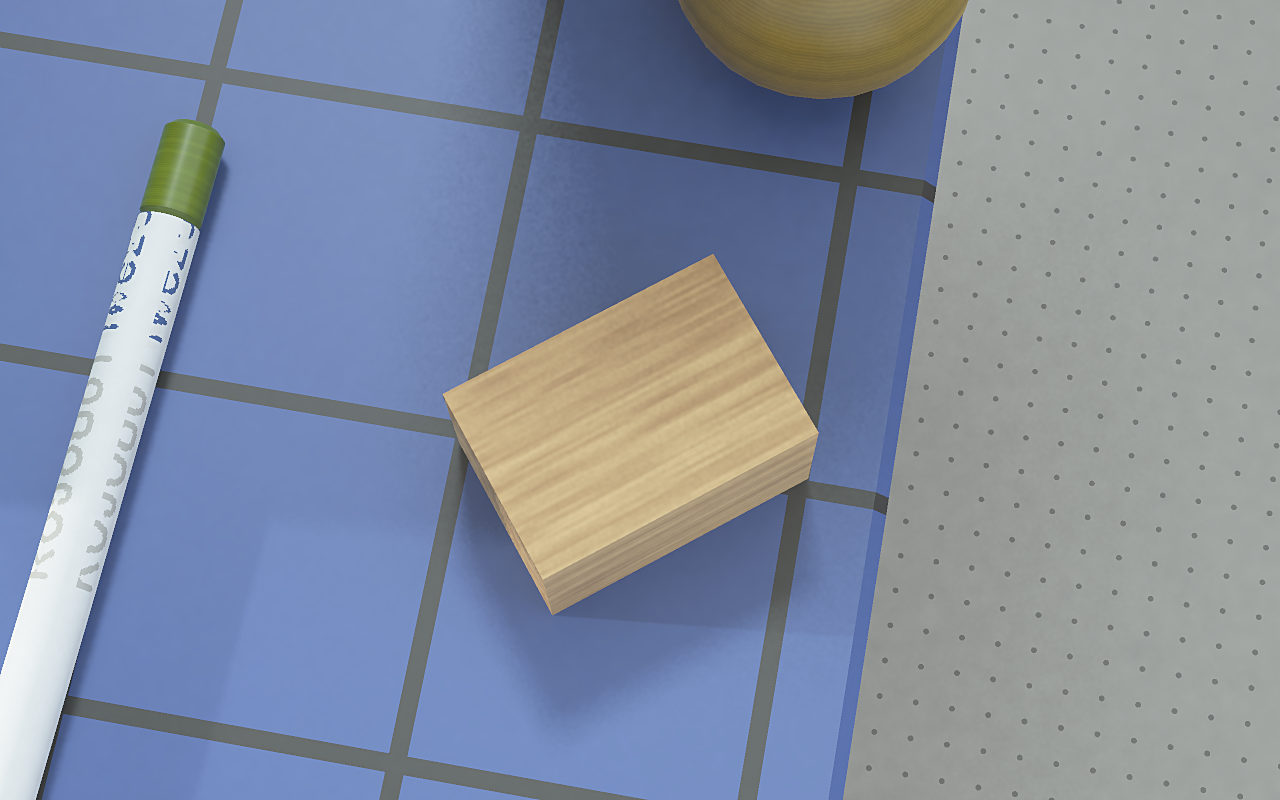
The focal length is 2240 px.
Q1. how much deeper in the frame is point (913, 427) than the block at pixel (633, 433)
(a) 96 cm
(b) 194 cm
A1. a

Q2. how much deeper in the frame is point (1157, 615) than point (608, 517)
(a) 93 cm
(b) 46 cm
A2. a

Q3. Which is farther away in this picture, point (74, 621) or point (1061, 400)?
(a) point (74, 621)
(b) point (1061, 400)
A3. b

Q4. How far from the block at pixel (633, 433) is point (608, 517)? Round it.
A4. 1 cm

Q5. Camera-to-point (597, 749) range?
(a) 51 cm
(b) 30 cm
A5. b

Q6. How far would I have to move to get from point (1157, 615) to point (408, 393) in a straight line?
(a) 169 cm
(b) 55 cm
(c) 97 cm
A6. c

Q7. What's the range from the camera to point (408, 393)?
(a) 51 cm
(b) 31 cm
A7. b

